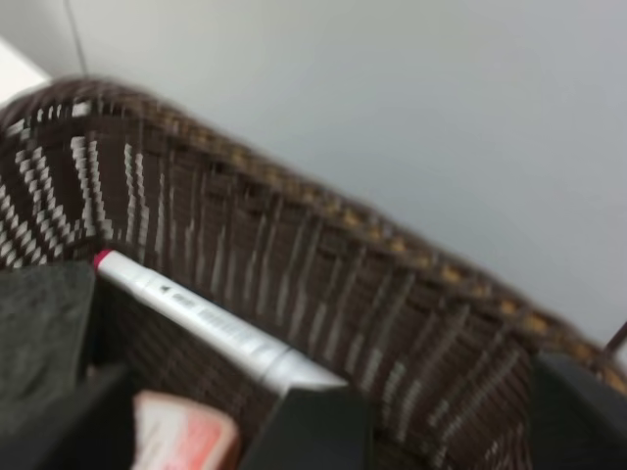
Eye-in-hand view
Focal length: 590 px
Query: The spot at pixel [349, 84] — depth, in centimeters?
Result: About 29.3 centimeters from the camera.
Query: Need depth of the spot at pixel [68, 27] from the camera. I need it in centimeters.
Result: 38.3 centimeters or so.
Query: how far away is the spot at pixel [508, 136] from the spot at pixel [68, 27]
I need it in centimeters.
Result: About 28.6 centimeters, straight-line.
